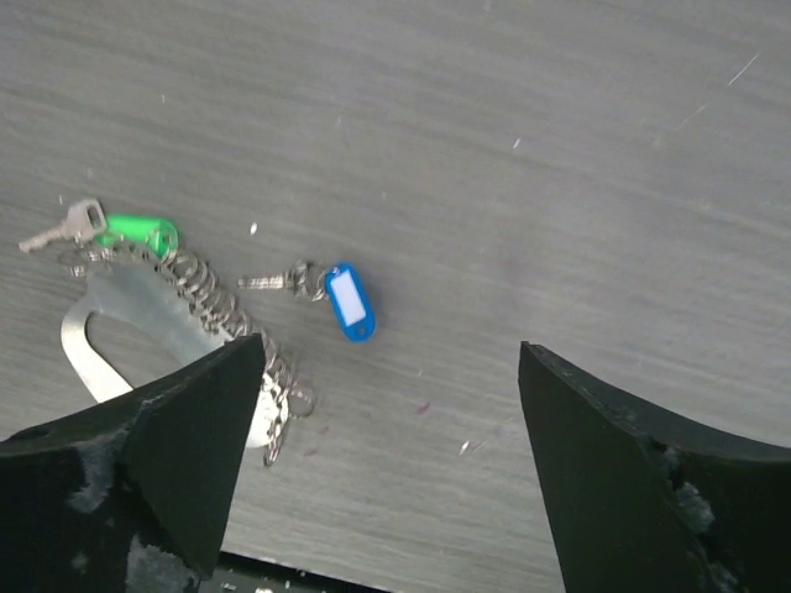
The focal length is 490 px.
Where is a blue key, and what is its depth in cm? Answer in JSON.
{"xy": [347, 295], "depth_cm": 28.2}
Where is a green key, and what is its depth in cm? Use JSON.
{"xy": [152, 231], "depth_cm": 28.4}
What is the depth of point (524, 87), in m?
0.307
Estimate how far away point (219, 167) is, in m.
0.290
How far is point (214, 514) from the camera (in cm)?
11.4
